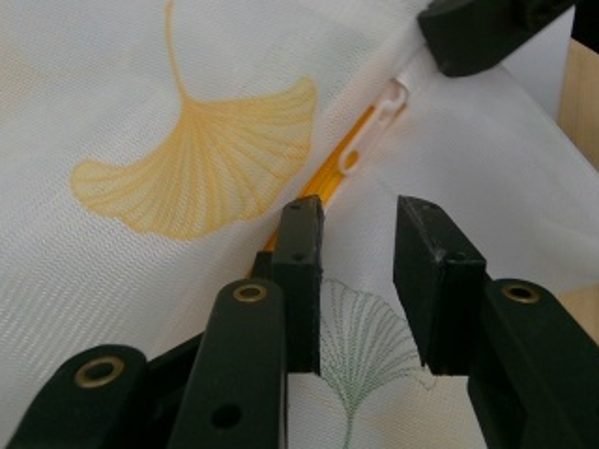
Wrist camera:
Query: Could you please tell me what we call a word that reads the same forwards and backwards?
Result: A palindrome
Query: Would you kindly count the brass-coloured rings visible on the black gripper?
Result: There are three brass-coloured rings visible on the gripper.
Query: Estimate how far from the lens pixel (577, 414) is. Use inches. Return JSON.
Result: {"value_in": 1.8}
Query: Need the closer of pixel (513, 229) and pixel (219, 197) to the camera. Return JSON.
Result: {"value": "pixel (219, 197)"}
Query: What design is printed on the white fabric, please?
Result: Fan-shaped leaves
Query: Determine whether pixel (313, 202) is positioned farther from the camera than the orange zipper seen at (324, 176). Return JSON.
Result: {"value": false}
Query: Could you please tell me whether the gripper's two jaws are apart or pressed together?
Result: They are apart.
